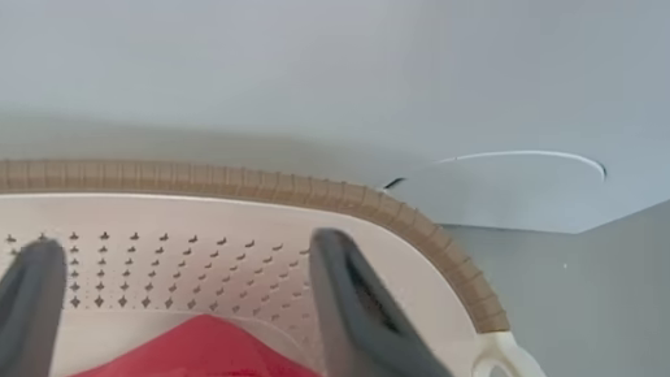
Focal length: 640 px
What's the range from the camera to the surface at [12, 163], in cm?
20.6 centimetres.
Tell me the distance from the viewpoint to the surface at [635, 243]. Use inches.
18.6 inches.
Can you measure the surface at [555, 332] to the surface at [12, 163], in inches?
13.3 inches.
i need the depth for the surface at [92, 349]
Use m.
0.305 metres.
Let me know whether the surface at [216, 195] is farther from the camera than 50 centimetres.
No.
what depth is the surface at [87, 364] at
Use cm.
30.5 centimetres.
